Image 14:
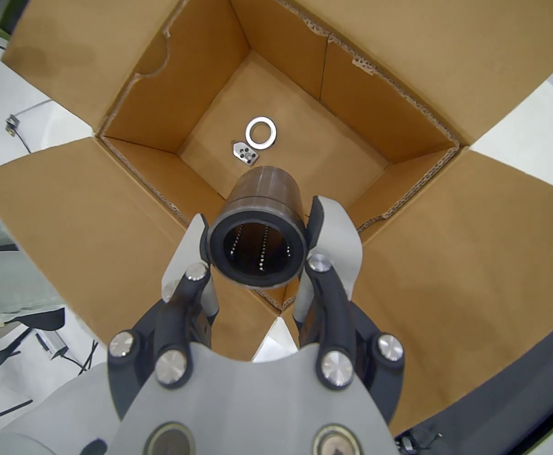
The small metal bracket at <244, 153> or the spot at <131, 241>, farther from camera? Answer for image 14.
The more distant is the small metal bracket at <244, 153>.
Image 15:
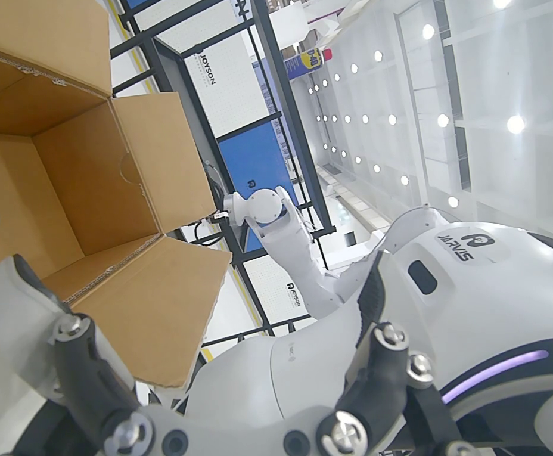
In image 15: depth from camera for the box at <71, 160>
Roughly 42.9 centimeters from the viewpoint.
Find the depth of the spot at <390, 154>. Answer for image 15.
I'd estimate 618.2 centimeters.
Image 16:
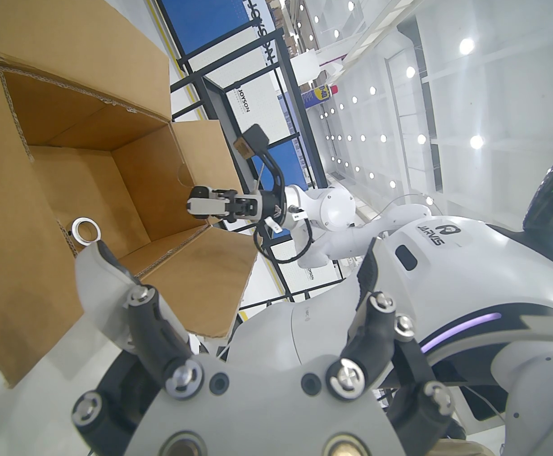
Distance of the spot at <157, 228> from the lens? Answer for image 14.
That's 21.9 centimeters.
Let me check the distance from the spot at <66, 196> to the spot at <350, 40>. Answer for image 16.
That's roughly 590.3 centimeters.
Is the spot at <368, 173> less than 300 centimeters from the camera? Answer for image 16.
no
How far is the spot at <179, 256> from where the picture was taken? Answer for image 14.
It's 9.6 centimeters away.
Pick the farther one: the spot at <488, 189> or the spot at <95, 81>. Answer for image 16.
That would be the spot at <488, 189>.
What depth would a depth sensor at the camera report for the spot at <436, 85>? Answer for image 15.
About 482.9 centimeters.
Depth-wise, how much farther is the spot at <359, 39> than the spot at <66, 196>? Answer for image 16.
It's 384.2 centimeters deeper.
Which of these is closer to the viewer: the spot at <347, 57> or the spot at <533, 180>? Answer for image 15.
The spot at <533, 180>, it seems.
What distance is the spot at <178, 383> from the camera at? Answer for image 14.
5.4 centimeters.
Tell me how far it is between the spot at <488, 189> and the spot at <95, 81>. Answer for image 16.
About 557.1 centimeters apart.
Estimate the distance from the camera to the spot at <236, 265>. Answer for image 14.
The camera is 10.8 centimeters from the spot at <236, 265>.
